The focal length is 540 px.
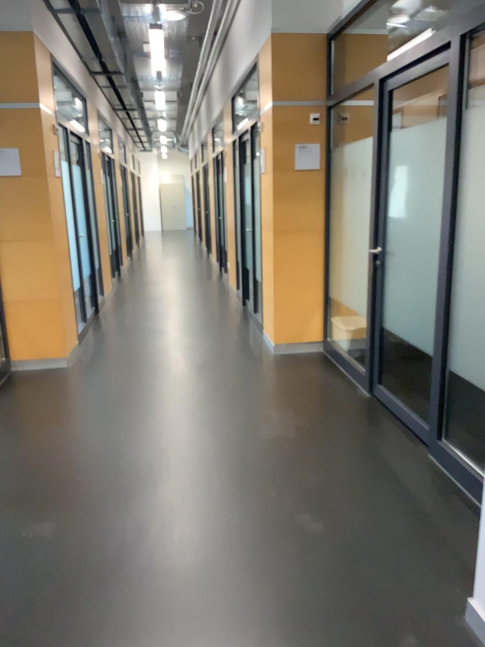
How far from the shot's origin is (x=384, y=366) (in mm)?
4109

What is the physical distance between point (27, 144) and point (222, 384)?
2451 mm

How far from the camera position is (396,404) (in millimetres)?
3447

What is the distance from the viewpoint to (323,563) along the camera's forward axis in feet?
6.90

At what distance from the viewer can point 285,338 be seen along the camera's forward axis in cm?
495

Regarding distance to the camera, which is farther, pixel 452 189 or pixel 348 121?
pixel 348 121

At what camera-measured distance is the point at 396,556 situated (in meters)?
2.14

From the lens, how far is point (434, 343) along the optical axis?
2.82 meters

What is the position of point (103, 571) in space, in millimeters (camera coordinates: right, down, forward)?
(-535, 953, 2080)

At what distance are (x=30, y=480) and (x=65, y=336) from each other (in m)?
2.04

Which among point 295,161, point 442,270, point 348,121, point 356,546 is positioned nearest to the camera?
point 356,546

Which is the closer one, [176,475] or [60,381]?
[176,475]

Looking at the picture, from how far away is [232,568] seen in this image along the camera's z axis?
208 centimetres

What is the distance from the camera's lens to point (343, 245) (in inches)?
183

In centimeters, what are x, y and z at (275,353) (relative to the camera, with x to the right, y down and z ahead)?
(28, 29, 486)

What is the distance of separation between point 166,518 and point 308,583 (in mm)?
723

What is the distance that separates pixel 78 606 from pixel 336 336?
11.5 feet

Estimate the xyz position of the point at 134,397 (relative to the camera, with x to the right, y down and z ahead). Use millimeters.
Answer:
(-786, 539, 3904)

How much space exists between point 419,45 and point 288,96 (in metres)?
1.76

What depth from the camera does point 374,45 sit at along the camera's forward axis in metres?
3.89

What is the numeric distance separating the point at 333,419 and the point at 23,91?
347cm

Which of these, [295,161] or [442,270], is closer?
[442,270]

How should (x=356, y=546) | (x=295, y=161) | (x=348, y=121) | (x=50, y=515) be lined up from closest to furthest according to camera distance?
(x=356, y=546), (x=50, y=515), (x=348, y=121), (x=295, y=161)
